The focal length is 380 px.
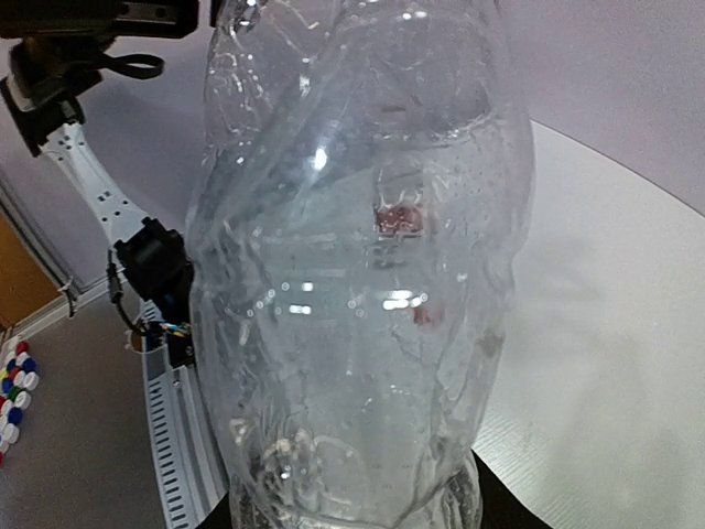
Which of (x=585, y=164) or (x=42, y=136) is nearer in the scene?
(x=42, y=136)

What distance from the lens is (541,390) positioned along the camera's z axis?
13.11 inches

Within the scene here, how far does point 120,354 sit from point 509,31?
927 millimetres

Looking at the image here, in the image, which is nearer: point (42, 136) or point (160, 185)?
point (42, 136)

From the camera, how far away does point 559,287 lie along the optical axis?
412 millimetres

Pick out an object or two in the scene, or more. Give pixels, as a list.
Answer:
- bottle (364, 265)

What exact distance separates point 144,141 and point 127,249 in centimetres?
25.3

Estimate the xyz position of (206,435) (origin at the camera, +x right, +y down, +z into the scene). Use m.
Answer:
(-0.159, 0.197, 0.388)

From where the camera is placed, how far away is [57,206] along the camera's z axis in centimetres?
54.8

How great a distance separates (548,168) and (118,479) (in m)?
0.795

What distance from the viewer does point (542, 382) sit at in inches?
13.32

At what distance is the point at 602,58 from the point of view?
0.474 metres

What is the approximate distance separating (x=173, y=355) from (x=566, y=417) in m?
0.480

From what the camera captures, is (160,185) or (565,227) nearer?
(565,227)

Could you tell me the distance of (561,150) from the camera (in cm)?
60.5

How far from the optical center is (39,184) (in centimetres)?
51.0

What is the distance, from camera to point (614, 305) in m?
0.369

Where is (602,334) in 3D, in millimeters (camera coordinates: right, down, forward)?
(287, 77, 352)
